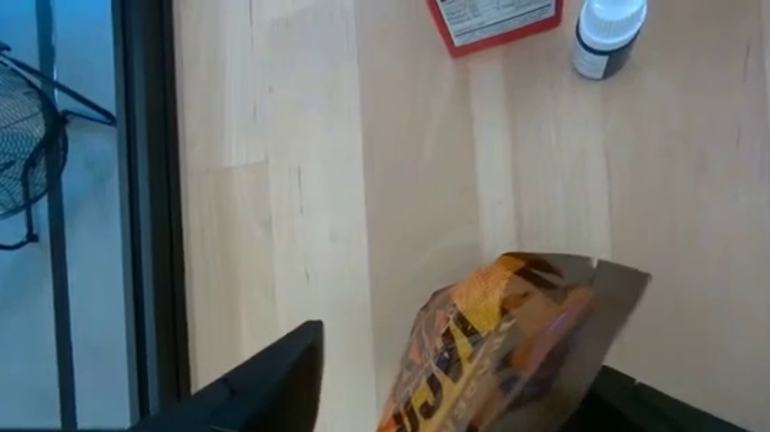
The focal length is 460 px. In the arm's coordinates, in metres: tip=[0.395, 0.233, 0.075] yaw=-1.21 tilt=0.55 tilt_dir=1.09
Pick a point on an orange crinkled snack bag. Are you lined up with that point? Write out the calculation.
Orange crinkled snack bag: pixel (501, 378)
Where the gripper would land: (419, 338)
Gap right in the picture: about 0.024 m
Gap up in the picture: about -0.002 m
Picture right, in the arm's axes = (cos(yaw), sin(yaw)) = (cos(-1.21), sin(-1.21)) = (0.353, -0.936)
Picture up, in the arm's axes = (-sin(yaw), cos(yaw)) = (0.936, 0.353)
Move = gap right * picture right + gap up * picture up = 0.024 * (0.353, -0.936) + (-0.002) * (0.936, 0.353) = (0.007, -0.023) m
Goal = tip + move = (0.395, 0.233) + (0.007, -0.023) = (0.402, 0.210) m
Length of the move = sqrt(0.007^2 + (-0.023)^2) = 0.024 m
Lined up (within 0.02 m)? 0.024 >= 0.02, so no
